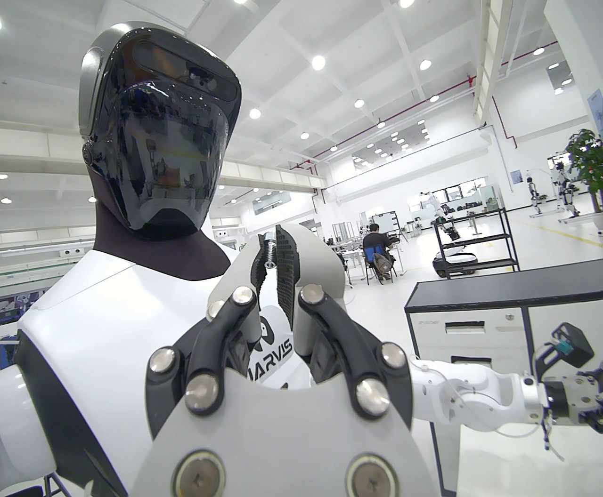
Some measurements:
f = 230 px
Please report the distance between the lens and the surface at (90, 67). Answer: around 21 cm
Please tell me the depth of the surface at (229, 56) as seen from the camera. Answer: around 323 cm
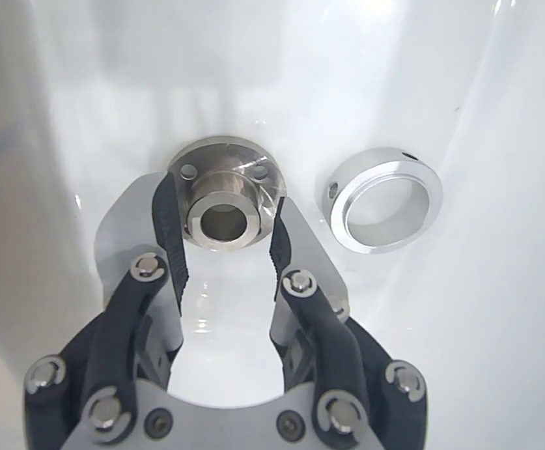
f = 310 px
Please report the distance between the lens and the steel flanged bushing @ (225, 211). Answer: around 13 cm
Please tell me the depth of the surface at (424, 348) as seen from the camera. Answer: around 24 cm
